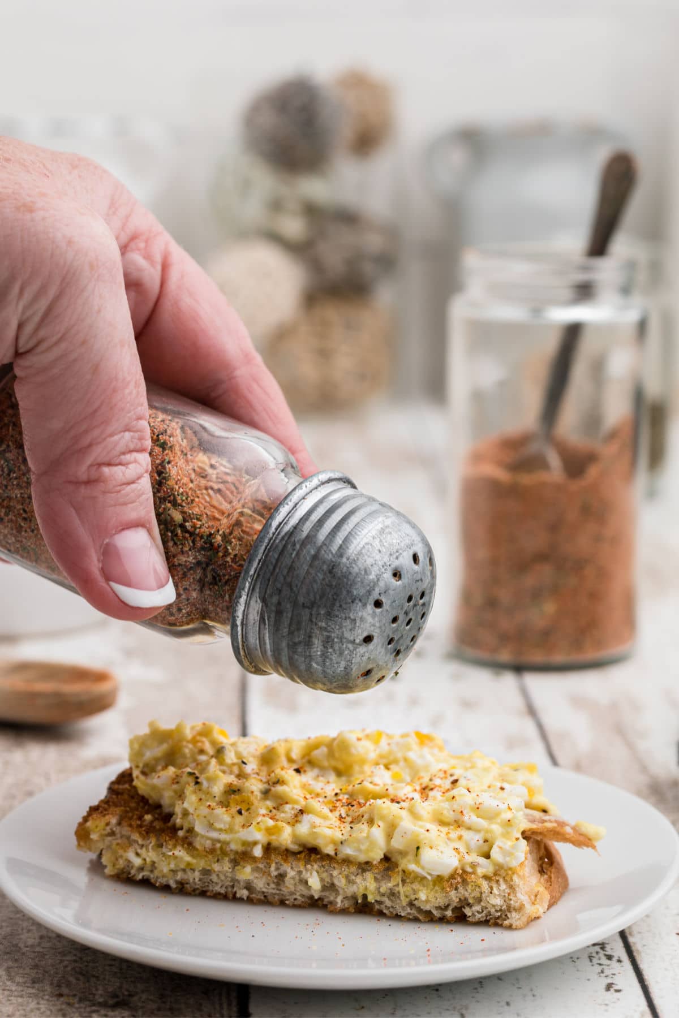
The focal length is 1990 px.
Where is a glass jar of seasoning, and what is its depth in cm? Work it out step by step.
Position in the image: (556, 508)
Edge pixels: (544, 251), (544, 667)
Size in pixels = 667 - 251 = 416 px
Actual size ≈ 12.2 cm
Distance = focal length * actual size / size in pixels = 1990 * 12.2 / 416 = 58.4 cm
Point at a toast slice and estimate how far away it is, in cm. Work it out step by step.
Position in the image: (319, 871)
Edge pixels: (80, 843), (560, 892)
Size in pixels = sqrt((560 - 80)^2 + (892 - 843)^2) = 482 px
Actual size ≈ 9.6 cm
Distance = focal length * actual size / size in pixels = 1990 * 9.6 / 482 = 39.6 cm
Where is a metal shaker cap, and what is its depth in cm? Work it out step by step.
Position in the image: (333, 589)
Edge pixels: (288, 678), (375, 499)
Size in pixels = sqrt((375 - 288)^2 + (678 - 499)^2) = 199 px
Actual size ≈ 3.7 cm
Distance = focal length * actual size / size in pixels = 1990 * 3.7 / 199 = 37.0 cm
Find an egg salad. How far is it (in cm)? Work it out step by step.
Position in the image: (340, 795)
Edge pixels: (132, 771), (554, 810)
Size in pixels = sqrt((554 - 132)^2 + (810 - 771)^2) = 424 px
Actual size ≈ 8.6 cm
Distance = focal length * actual size / size in pixels = 1990 * 8.6 / 424 = 40.4 cm
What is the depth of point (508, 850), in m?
0.385
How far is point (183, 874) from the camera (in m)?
0.399
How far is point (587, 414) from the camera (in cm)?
58.9
